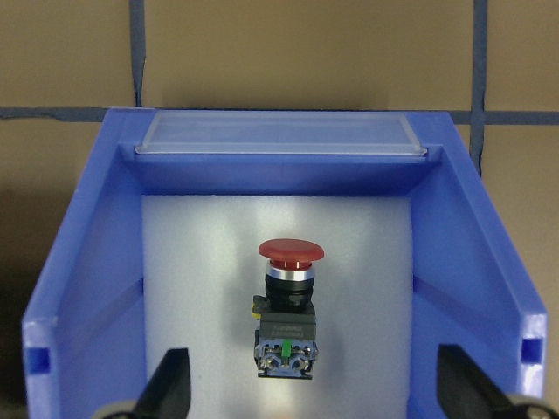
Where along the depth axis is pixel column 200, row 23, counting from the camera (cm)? Estimated at 27.9 centimeters.
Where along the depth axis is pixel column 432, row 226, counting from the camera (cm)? Estimated at 23.5 centimeters.
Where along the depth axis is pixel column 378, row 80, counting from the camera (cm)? Estimated at 28.6 centimeters.
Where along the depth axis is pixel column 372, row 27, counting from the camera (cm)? Estimated at 28.3 centimeters.
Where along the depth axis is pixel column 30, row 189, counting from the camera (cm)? Estimated at 28.3 centimeters.
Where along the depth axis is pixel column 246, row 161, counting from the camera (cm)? Estimated at 21.9 centimeters.
